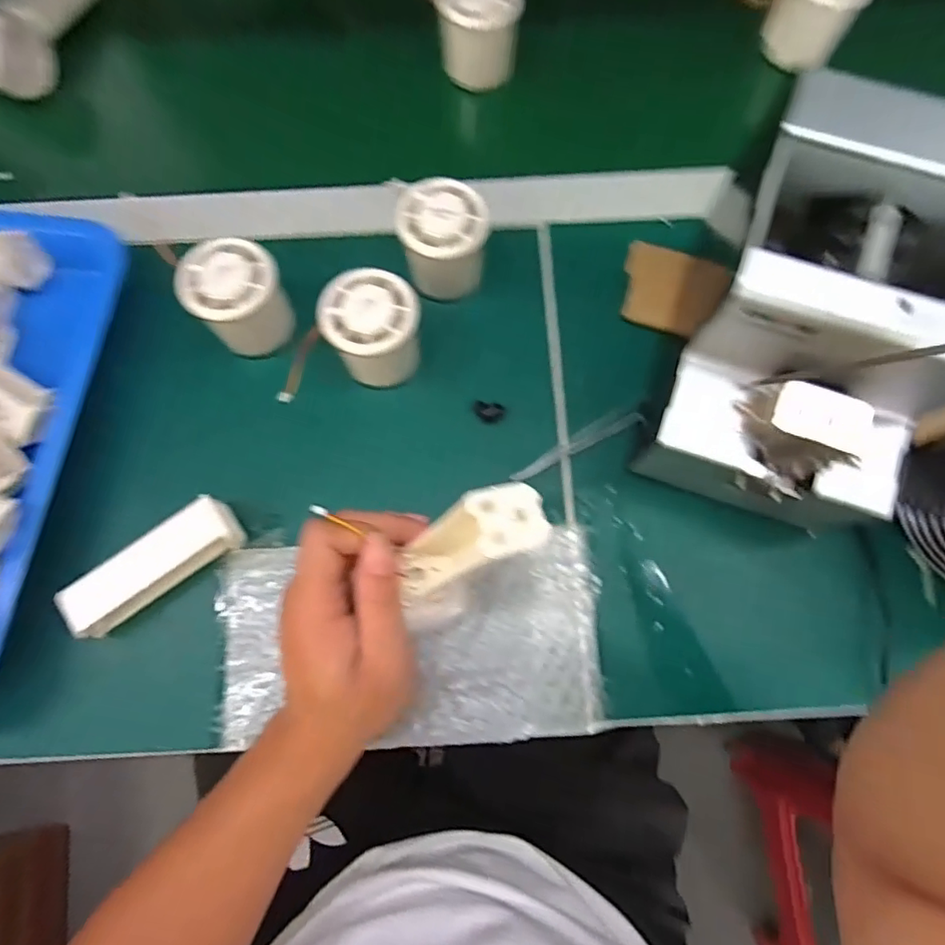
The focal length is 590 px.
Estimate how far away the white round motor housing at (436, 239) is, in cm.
40.1
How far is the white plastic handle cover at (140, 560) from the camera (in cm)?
36.5
